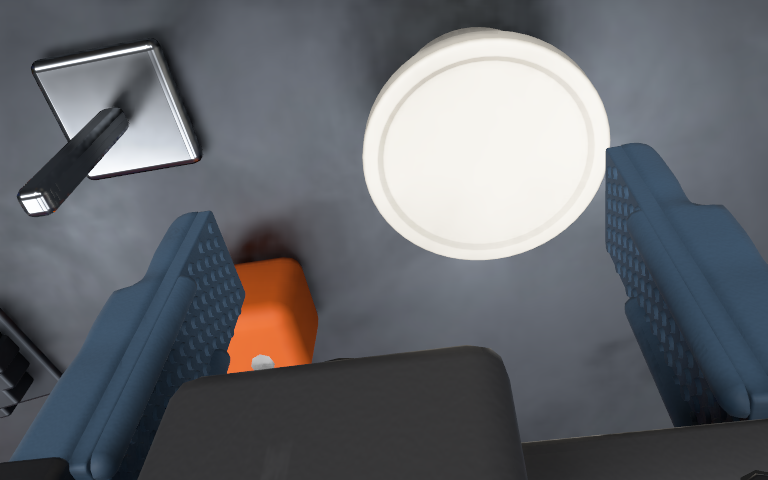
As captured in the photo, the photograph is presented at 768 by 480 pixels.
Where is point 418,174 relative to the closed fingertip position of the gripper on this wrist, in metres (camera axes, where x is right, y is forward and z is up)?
(0.005, 0.053, 0.019)

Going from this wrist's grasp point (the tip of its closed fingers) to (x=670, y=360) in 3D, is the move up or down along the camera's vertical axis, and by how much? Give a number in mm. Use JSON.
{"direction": "down", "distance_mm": 25}

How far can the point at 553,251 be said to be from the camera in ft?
0.94

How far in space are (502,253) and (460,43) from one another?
0.254 feet

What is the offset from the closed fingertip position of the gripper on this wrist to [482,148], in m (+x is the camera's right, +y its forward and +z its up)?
(0.026, 0.046, 0.026)

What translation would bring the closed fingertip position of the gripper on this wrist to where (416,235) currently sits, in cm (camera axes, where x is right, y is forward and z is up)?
(0.5, 6.4, -0.2)

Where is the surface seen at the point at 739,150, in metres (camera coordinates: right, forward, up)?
(0.144, 0.255, 0.036)

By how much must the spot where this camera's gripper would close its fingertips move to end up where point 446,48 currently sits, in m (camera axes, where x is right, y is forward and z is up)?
(0.012, 0.027, 0.053)

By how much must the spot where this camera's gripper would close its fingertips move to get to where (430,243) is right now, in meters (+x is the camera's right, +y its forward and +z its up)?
(0.010, 0.066, -0.005)

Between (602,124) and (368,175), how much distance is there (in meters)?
0.08

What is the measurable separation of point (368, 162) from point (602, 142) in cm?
7.5

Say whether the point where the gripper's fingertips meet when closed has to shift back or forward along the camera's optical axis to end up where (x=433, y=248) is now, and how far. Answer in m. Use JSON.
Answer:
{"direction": "forward", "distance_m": 0.067}

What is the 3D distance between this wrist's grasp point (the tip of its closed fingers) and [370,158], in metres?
0.05

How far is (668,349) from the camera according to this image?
0.384ft

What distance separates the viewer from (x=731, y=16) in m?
0.23

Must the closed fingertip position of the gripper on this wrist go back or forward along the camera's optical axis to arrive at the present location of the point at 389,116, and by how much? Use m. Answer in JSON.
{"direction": "forward", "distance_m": 0.039}

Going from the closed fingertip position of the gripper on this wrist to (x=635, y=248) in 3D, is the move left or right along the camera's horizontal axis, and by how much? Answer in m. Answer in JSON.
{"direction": "right", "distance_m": 0.044}

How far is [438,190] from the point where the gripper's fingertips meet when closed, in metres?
0.06

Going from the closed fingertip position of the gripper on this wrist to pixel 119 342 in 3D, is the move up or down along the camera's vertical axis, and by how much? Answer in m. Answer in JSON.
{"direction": "down", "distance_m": 0.022}

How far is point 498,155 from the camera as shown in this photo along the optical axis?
20.6 centimetres
